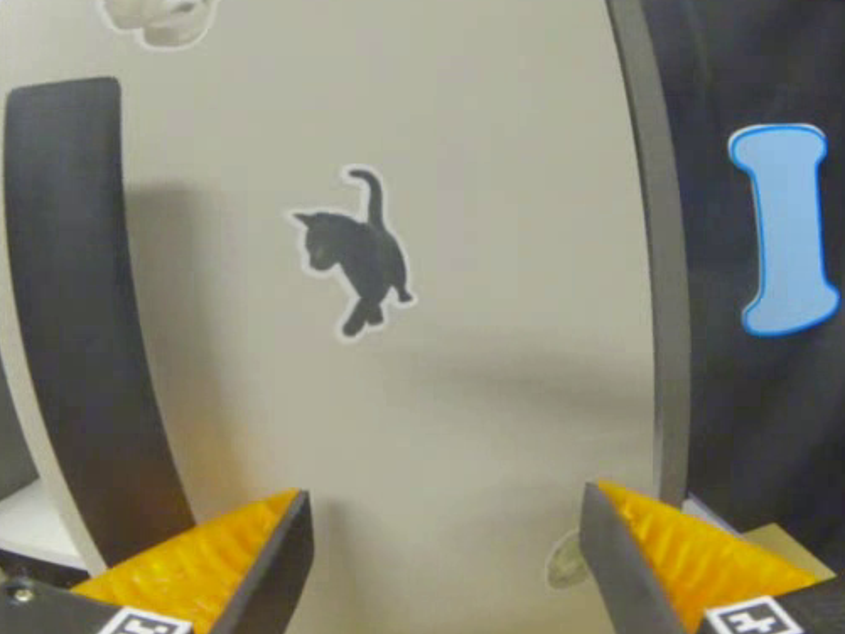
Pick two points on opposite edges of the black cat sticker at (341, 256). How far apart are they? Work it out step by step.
Actual span ≈ 3.2 cm
Edge pixels: (306, 268), (397, 239)
Apparent span = sqrt((397 - 306)^2 + (268 - 239)^2) = 96 px
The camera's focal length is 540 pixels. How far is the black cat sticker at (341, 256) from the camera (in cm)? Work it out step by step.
Depth = focal length * actual span / apparent span = 540 * 3.2 / 96 = 18.0 cm
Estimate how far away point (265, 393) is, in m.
0.164
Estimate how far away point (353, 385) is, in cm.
17.4
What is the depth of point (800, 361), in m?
0.631
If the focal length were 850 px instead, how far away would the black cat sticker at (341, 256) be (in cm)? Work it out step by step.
Depth = focal length * actual span / apparent span = 850 * 3.2 / 96 = 28.3 cm
